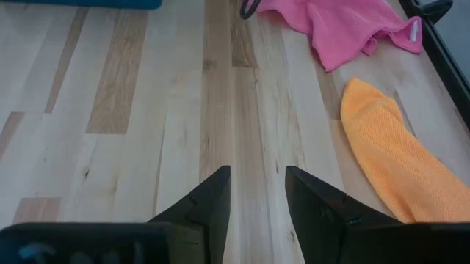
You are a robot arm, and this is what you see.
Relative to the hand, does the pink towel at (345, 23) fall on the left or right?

right

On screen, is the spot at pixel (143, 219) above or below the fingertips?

below

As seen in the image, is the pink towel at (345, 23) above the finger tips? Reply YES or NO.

YES

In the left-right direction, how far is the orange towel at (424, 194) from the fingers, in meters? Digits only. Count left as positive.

-0.193

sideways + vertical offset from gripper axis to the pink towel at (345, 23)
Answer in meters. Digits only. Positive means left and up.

[-0.178, 0.091]

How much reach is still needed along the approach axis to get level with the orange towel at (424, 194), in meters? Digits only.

0.120

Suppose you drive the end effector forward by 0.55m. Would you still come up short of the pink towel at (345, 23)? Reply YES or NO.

NO

